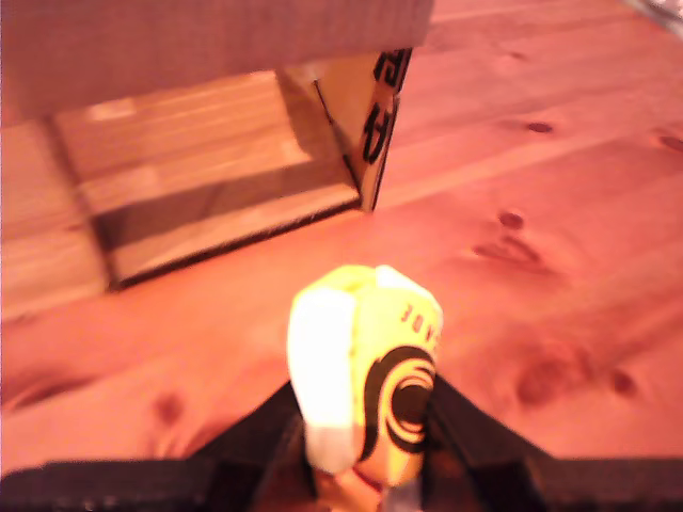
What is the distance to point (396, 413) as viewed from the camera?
9.2cm

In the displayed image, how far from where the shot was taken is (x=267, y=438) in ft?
0.275

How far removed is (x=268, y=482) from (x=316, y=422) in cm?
1.9

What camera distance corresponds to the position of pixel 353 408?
3.46 inches

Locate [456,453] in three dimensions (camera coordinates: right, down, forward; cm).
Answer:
(1.8, 3.2, 7.9)

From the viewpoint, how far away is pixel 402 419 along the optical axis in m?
0.092

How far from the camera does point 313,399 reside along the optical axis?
90 millimetres

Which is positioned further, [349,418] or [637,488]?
[349,418]

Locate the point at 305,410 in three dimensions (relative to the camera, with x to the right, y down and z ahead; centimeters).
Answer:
(-0.8, 2.9, 9.3)

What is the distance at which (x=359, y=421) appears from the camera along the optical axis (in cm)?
8.8

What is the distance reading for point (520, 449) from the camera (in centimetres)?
7.9

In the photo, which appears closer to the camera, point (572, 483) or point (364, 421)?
point (572, 483)

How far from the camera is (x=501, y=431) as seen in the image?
85mm

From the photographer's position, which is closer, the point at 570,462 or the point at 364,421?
the point at 570,462

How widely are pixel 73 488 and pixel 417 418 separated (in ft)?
0.195

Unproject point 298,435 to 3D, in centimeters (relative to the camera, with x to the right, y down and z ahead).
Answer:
(-0.9, 3.3, 8.9)

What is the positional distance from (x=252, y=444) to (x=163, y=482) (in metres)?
0.028

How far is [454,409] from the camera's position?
0.307 ft

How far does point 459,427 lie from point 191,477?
4.9 cm

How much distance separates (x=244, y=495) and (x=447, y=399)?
0.162ft
